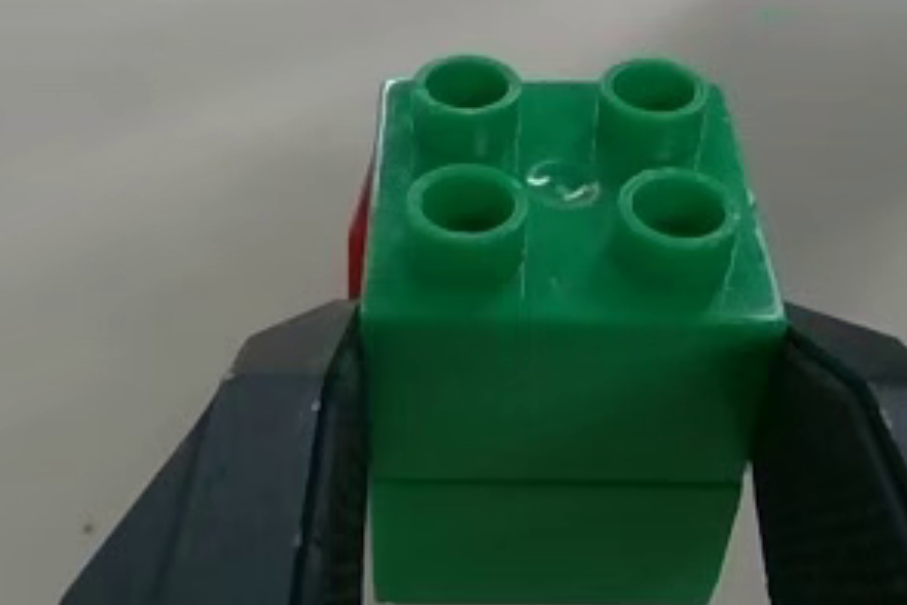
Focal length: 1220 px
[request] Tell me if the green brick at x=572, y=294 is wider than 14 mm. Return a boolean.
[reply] true
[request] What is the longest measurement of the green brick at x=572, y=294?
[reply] 49 mm
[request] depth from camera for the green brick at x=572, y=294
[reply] 95 mm
